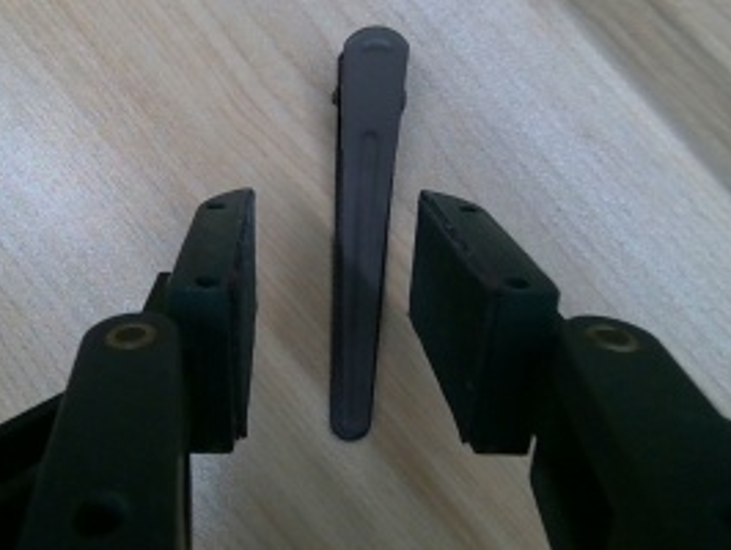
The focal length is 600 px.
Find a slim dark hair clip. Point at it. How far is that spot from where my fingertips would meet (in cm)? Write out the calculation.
Where the fingertips would meet: at (334, 254), depth ≈ 11.2 cm
Slim dark hair clip: at (361, 232), depth ≈ 11.7 cm
Forward = object depth - fingertip depth = 11.7 - 11.2 = 0.5 cm
Right of the fingertips ≈ 0.6 cm
Down from the fingertips ≈ -0.4 cm
Distance = √(forward² + right² + down²) = √(0.5² + 0.6² + (-0.4)²) = 0.9 cm
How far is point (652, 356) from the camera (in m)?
0.065
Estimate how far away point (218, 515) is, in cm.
11.8
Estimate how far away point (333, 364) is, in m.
0.117
